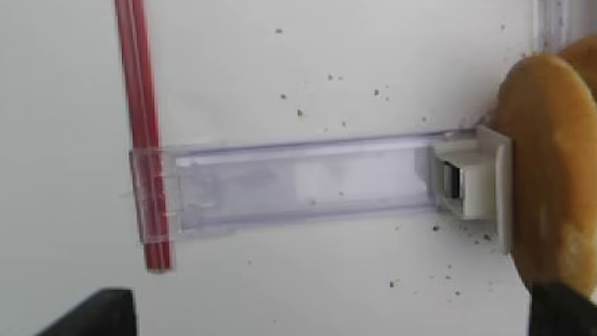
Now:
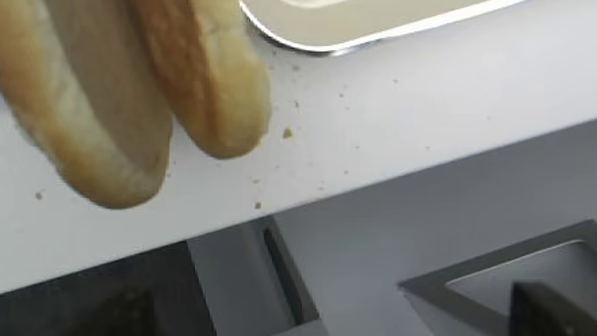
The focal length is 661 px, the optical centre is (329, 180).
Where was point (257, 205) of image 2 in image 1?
hidden
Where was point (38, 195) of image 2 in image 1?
[391, 284]
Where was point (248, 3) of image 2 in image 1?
out of view
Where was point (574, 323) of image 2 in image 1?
on the gripper
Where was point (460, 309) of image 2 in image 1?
out of view
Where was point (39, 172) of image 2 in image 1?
[401, 268]
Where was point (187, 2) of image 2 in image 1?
out of view
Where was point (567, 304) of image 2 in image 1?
on the gripper
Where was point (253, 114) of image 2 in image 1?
out of view
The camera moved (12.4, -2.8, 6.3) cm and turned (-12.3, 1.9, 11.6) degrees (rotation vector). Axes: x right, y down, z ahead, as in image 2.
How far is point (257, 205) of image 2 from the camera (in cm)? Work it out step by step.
Same point in image 1: hidden, so can't triangulate
Depth by eye ≈ 25.2 cm
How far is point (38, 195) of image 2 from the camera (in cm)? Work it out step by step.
Same point in image 1: (391, 284)
Lens distortion: small
Without the rotation = (391, 284) rotated by (12.3, -1.9, -11.6) degrees = (374, 130)
Shift in x = 374 - 38 = 336 px
Pixels from centre = 374 - 329 = 45 px
Depth = (focal length · move right - pixels from centre · move ahead) / shift = (661 · 12.4 - 45 · 6.3) / 336 = (8196.4 - 283.5) / 336 = 7912.9 / 336 = 23.6 cm
